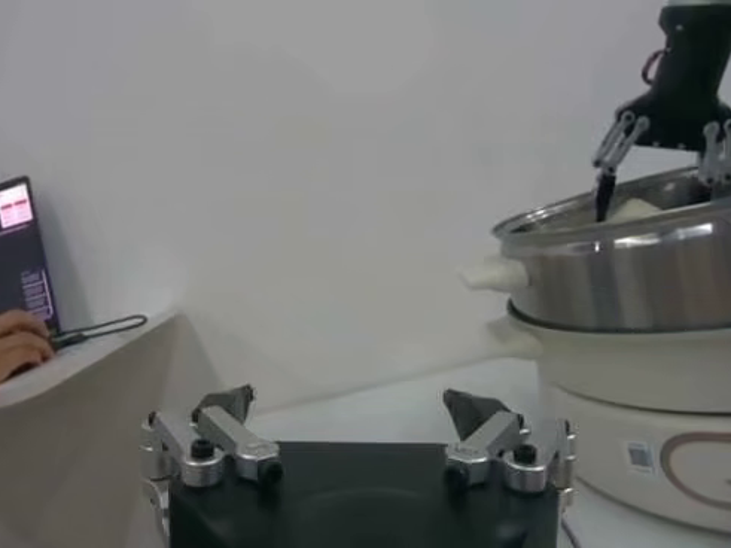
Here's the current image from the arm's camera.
Prompt: quick q: the spot at (690, 291) farther from cam than the spot at (246, 218)? Return JSON.
Response: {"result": false}

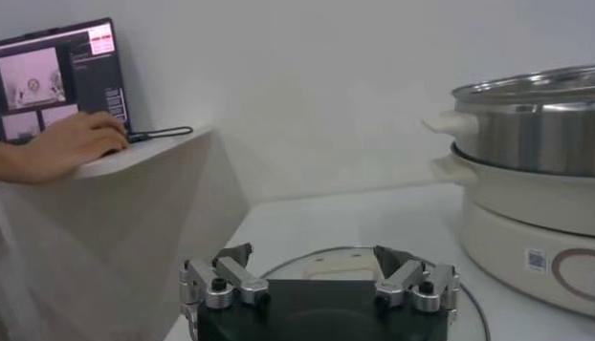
Prompt: quick q: the spot at (93, 123) farther from cam than the spot at (114, 90)? Return JSON.
Response: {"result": false}

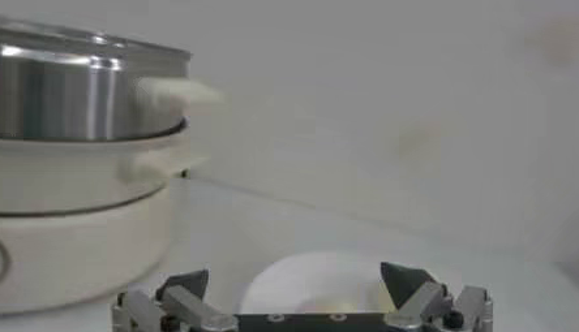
Prompt: quick q: the spot at (570, 65) farther from cam than the spot at (222, 327)? Return JSON.
Response: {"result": true}

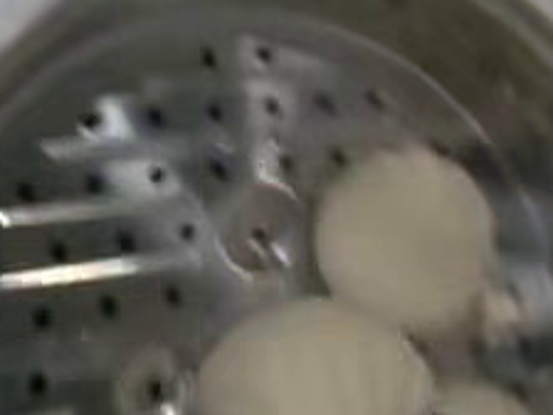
Prompt: quick q: the spot at (411, 282) farther from cam than the spot at (438, 100)? Return JSON.
Response: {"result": false}

